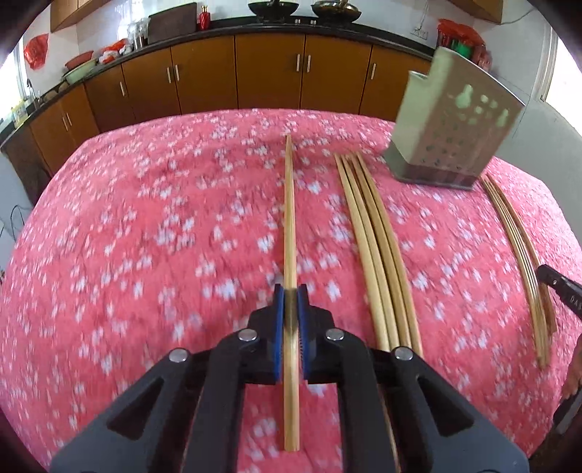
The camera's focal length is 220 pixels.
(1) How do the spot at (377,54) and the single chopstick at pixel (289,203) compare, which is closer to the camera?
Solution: the single chopstick at pixel (289,203)
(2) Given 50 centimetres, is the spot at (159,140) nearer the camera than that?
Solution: yep
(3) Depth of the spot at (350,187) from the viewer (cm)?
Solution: 18.6 centimetres
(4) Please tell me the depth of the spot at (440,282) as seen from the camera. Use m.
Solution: 0.138 metres
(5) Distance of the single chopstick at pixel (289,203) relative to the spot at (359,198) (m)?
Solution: 0.060 metres
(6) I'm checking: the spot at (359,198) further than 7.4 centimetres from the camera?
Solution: yep
